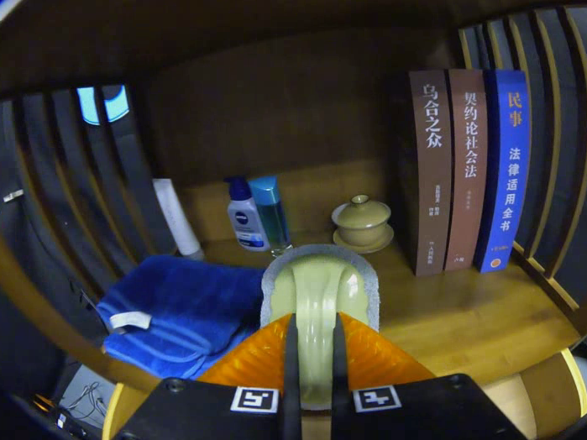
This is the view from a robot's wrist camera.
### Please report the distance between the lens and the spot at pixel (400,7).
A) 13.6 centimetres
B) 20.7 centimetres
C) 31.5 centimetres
B

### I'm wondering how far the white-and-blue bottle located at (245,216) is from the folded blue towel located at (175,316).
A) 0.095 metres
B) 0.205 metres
B

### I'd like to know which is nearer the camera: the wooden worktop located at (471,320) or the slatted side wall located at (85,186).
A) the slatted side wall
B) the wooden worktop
B

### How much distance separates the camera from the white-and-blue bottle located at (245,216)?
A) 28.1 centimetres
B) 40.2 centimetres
B

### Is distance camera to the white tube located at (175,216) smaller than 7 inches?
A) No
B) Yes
A

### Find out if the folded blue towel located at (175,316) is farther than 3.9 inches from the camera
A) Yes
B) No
A

